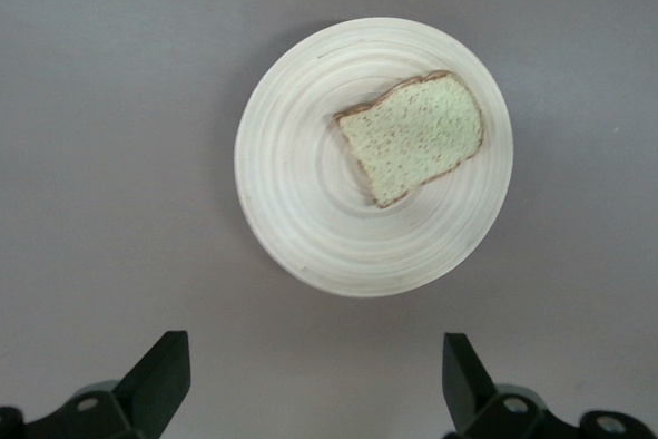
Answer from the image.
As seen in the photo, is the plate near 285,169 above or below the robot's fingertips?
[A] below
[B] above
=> B
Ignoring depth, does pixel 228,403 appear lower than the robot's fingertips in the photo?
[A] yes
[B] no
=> A
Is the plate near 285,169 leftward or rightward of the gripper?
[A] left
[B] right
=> A
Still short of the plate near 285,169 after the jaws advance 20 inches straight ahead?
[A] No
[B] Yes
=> A
